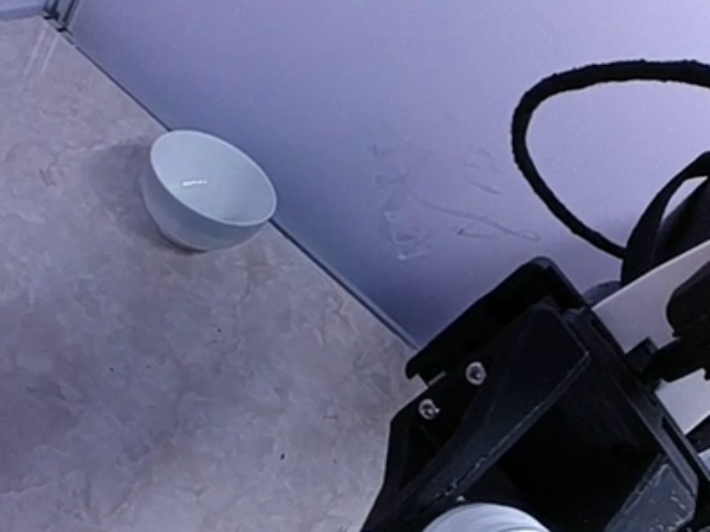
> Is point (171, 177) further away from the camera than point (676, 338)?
Yes.
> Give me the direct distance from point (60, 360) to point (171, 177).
Approx. 21 centimetres.
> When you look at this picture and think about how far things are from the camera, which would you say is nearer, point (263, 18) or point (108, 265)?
Point (108, 265).
